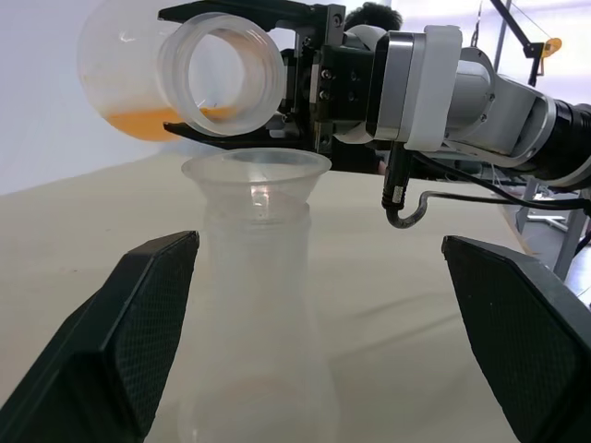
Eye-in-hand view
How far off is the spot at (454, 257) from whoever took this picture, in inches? I'd estimate 4 in.
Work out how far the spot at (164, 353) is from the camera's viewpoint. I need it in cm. It's about 8 cm away.
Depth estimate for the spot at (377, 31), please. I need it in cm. That's 17 cm.
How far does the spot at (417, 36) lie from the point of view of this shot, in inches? The camera is 7 in from the spot at (417, 36).
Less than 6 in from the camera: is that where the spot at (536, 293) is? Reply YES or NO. YES
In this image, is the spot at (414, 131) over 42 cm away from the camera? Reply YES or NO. NO
